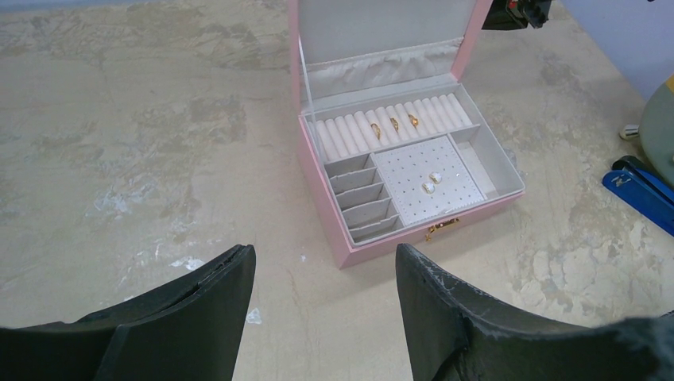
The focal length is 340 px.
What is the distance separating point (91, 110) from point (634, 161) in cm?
79.3

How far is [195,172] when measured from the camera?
431 mm

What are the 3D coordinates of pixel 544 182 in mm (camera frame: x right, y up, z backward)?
(306, 18, -513)

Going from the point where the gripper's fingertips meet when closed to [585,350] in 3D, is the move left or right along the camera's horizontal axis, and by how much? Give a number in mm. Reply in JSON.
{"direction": "right", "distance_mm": 37}

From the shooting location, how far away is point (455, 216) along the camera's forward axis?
0.376 metres

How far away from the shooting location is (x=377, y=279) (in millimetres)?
411

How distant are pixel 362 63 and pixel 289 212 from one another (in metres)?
0.198

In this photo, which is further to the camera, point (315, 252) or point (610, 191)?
point (610, 191)

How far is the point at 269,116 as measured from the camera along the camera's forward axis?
0.484m

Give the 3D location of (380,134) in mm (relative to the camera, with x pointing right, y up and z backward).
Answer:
(46, 72, -416)

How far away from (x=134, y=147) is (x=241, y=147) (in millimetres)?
132

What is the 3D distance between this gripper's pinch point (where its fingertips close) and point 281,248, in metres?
0.271

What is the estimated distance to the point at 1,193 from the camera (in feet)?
1.259

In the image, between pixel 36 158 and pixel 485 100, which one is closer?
pixel 36 158

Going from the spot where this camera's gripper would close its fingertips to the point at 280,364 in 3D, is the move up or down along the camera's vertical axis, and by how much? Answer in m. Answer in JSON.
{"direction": "down", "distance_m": 0.154}

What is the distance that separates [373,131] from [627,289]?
1.338 feet

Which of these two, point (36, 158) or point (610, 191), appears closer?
point (36, 158)

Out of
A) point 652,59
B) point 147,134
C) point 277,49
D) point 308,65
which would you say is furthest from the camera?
point 652,59

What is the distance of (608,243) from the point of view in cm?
48.5

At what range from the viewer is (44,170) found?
402mm

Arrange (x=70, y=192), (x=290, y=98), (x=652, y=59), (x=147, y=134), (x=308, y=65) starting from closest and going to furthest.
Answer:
(x=308, y=65), (x=70, y=192), (x=147, y=134), (x=290, y=98), (x=652, y=59)

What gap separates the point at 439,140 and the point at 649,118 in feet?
1.236

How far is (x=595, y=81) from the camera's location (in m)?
0.633

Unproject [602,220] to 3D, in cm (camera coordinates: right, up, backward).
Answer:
(38.5, -3.9, -50.1)

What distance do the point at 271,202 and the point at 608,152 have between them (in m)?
0.553

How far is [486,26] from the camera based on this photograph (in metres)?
0.430

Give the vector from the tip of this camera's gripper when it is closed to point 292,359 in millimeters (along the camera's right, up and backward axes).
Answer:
(-45, -151, -212)
